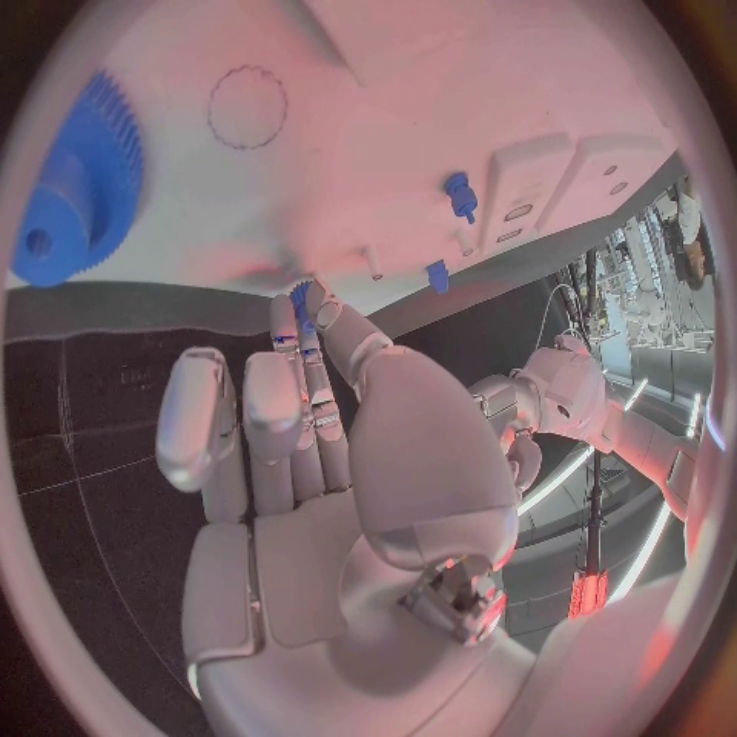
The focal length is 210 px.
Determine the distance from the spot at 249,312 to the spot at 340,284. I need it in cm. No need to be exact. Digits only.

8

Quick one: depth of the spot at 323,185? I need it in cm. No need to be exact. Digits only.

8

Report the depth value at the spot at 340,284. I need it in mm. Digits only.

183

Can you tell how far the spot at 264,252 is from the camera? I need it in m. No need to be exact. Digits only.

0.10

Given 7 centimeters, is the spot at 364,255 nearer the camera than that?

No.

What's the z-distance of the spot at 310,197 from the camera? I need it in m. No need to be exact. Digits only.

0.08

